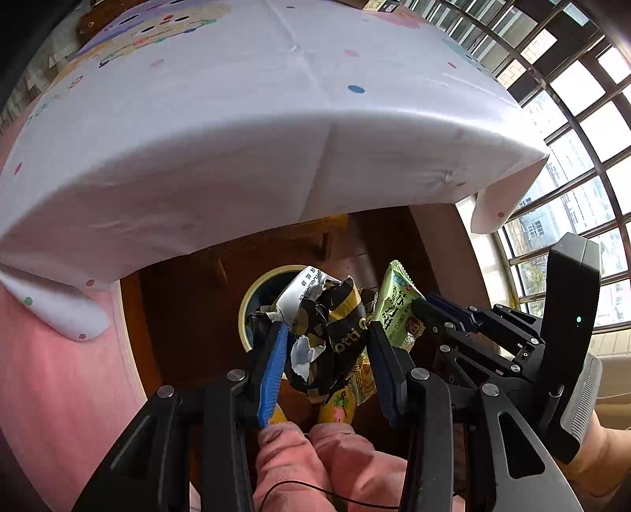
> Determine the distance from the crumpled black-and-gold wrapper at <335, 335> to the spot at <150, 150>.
13.3 centimetres.
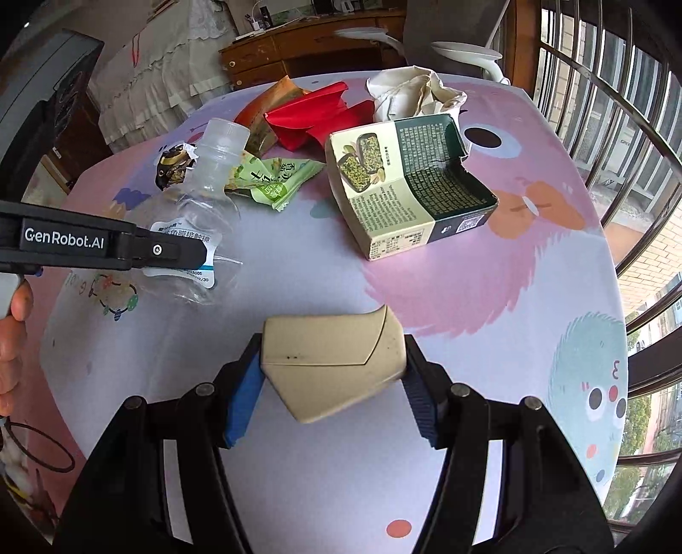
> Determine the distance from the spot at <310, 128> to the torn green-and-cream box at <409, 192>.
11.3 centimetres.
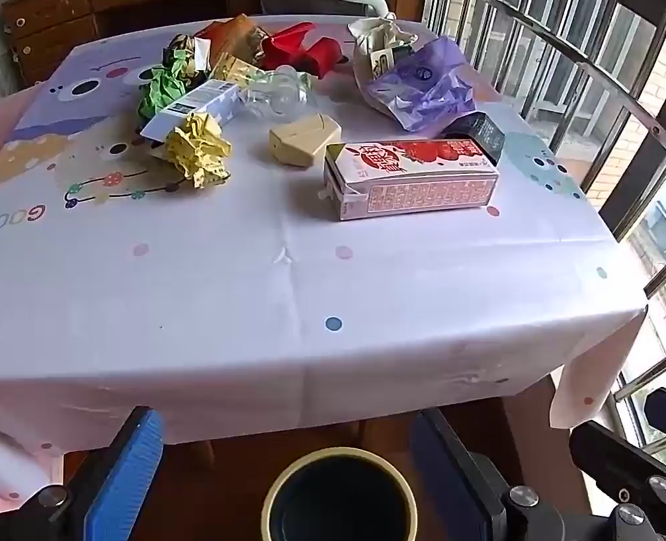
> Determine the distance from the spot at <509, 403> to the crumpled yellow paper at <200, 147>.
86.1 centimetres.
